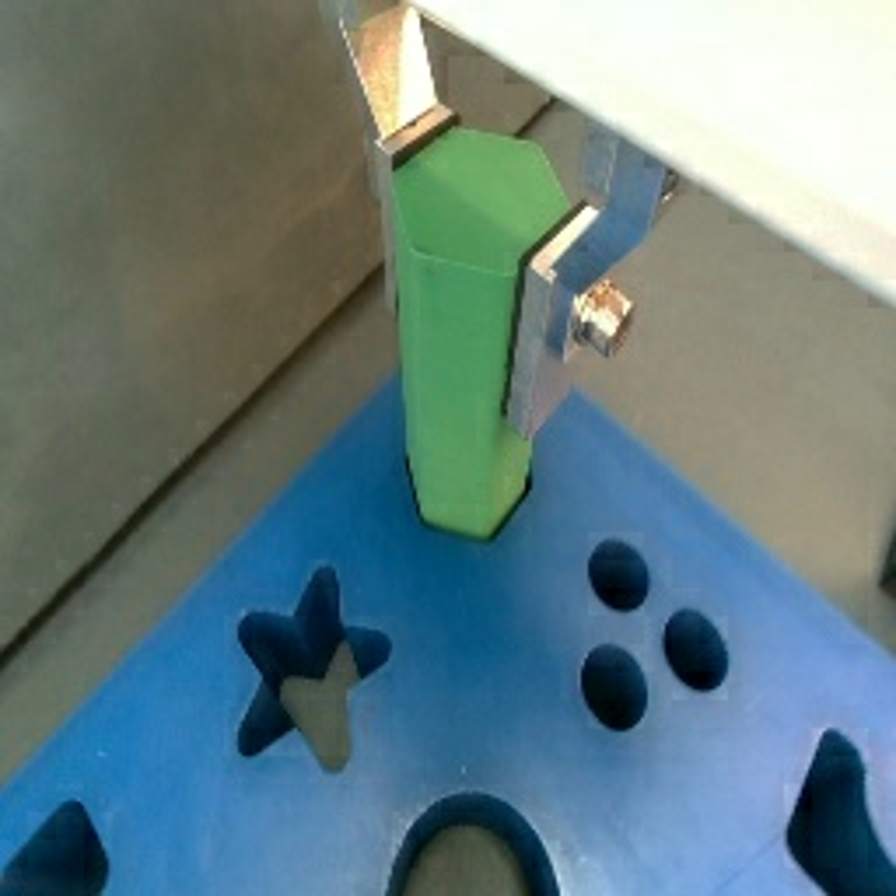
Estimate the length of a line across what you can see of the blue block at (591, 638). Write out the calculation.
True size ≈ 21.6 cm
Opposite edges: (148, 638), (866, 638)
Size in pixels = 866 - 148 = 718 px
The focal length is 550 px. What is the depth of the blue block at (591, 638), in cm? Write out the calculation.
Distance = focal length × true size / size in pixels = 550 × 21.6 / 718 = 16.5 cm
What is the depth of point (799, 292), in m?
0.295
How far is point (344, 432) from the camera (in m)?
0.199
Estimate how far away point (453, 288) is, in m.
0.120
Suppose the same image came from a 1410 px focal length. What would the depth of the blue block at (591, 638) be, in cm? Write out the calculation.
Distance = focal length × true size / size in pixels = 1410 × 21.6 / 718 = 42.4 cm
